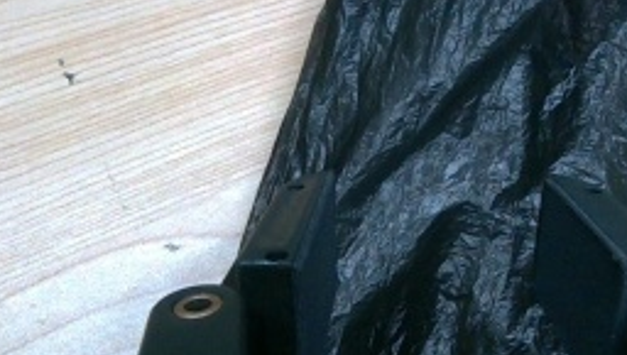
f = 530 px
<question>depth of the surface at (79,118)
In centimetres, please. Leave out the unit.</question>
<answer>16.5</answer>
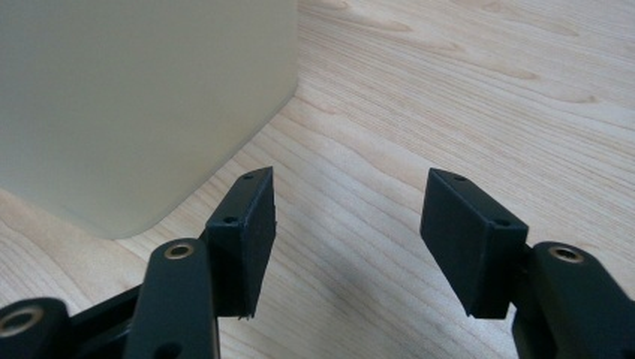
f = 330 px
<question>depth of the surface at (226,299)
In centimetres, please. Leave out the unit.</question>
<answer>7.3</answer>
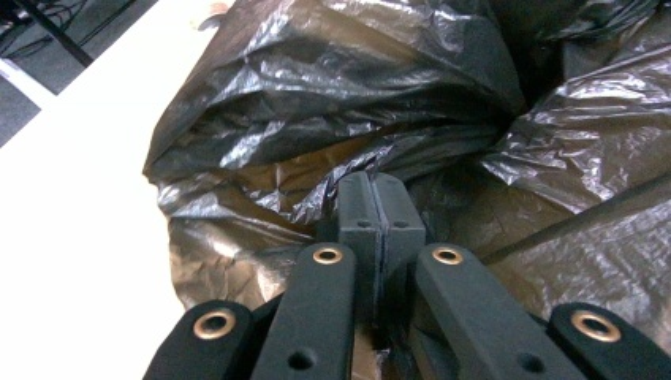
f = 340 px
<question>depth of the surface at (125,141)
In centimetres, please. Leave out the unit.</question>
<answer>32.9</answer>
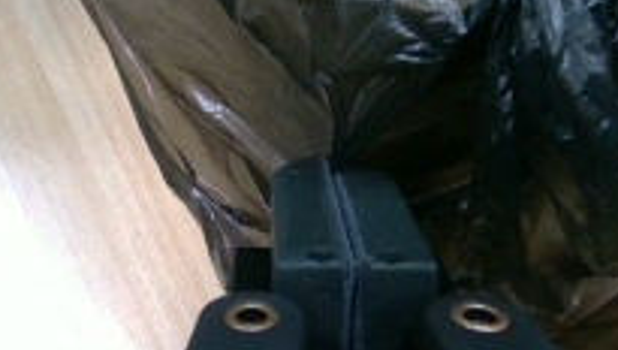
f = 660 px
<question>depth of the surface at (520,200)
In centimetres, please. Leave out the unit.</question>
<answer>9.6</answer>
